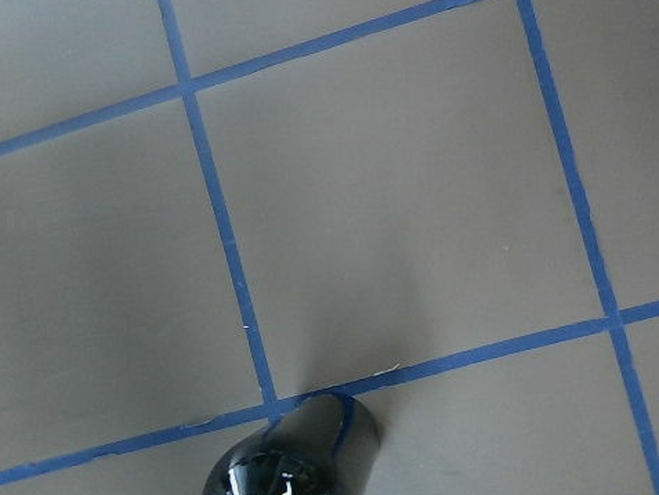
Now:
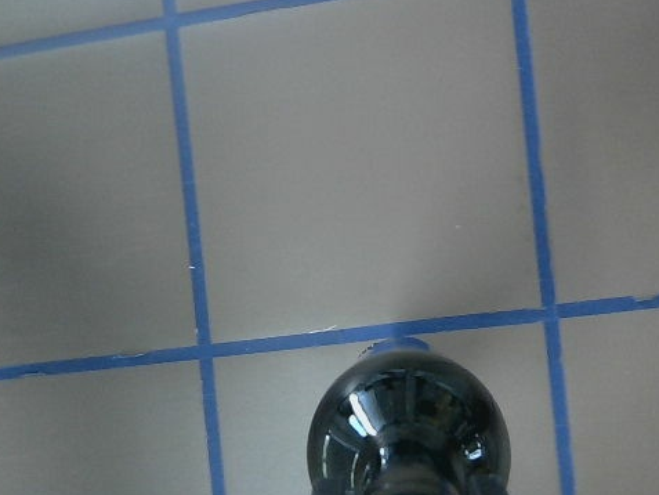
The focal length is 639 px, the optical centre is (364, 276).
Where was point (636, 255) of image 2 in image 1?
out of view
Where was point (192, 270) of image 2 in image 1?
[247, 329]
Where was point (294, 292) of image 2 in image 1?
[353, 337]
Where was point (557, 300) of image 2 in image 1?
[619, 307]
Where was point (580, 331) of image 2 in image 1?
[648, 334]
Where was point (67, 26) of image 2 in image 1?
[85, 107]
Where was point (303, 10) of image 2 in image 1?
[318, 56]
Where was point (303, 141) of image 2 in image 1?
[338, 186]
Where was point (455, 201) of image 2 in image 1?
[500, 222]
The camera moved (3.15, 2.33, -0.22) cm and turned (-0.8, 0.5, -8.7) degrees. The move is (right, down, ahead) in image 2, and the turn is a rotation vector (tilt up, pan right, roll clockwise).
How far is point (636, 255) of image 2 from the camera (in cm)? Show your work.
Match in image 1: out of view, so can't triangulate
Estimated depth ≈ 42.2 cm
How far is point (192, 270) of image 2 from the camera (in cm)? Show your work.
Match in image 1: (247, 329)
Lens distortion: small
Without the rotation = (247, 329) rotated by (0.8, -0.5, 8.7) degrees = (235, 301)
Shift in x = 235 - 192 = 43 px
Pixels from centre = 235 - 364 = -129 px
Depth = (focal length · move right - pixels from centre · move ahead) / shift = (639 · 3.15 - (-129) · (-0.22)) / 43 = (2012.85 - 28.38) / 43 = 1984.47 / 43 = 46.2 cm
